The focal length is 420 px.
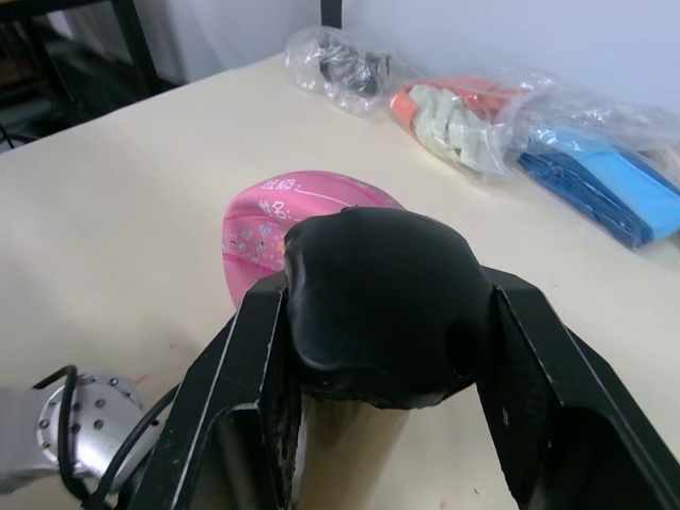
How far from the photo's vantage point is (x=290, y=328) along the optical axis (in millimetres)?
68

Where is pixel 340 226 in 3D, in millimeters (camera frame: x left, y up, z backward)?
(0, 5, -80)

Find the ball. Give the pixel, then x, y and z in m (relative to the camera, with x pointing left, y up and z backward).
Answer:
(267, 227), at (0.062, 0.023, -0.360)

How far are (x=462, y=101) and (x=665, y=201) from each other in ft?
0.941

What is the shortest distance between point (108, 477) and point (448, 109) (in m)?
0.565

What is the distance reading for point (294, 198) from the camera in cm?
32.8

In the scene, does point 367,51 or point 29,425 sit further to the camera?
point 367,51

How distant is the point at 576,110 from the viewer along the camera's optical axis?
0.570 metres

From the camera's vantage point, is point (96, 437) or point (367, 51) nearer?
point (96, 437)

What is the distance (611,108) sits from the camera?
1.897 feet

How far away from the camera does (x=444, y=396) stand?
0.214 feet

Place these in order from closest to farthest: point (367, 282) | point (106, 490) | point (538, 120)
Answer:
point (367, 282)
point (106, 490)
point (538, 120)

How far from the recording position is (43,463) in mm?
234

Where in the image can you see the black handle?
[378,308]

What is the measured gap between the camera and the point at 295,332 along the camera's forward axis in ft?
0.219

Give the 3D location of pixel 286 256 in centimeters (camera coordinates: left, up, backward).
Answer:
(1.0, 0.0, -7.9)

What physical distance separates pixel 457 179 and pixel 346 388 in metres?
0.541

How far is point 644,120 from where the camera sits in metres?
0.570
